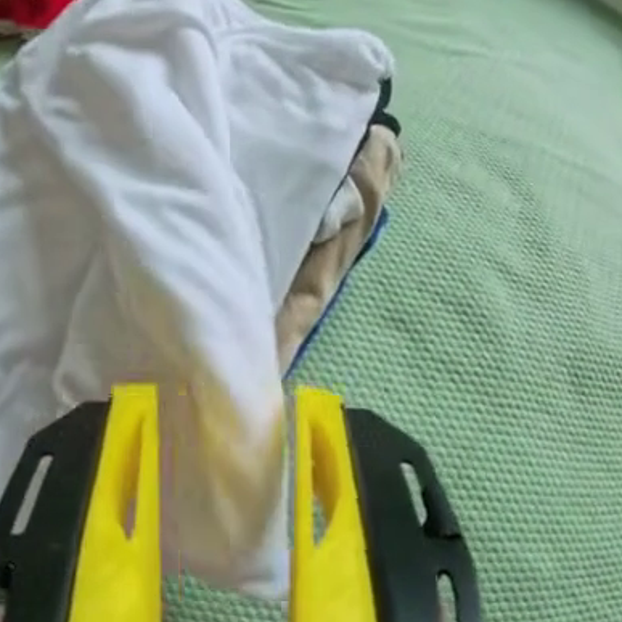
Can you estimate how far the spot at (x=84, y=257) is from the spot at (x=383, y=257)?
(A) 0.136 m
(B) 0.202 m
B
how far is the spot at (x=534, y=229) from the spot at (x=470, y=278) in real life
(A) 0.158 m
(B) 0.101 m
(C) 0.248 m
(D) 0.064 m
B
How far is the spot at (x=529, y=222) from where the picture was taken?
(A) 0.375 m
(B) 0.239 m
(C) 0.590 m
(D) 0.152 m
A
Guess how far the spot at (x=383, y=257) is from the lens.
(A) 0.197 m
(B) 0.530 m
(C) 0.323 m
C
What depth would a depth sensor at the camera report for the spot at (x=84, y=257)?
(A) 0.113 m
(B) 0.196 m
B
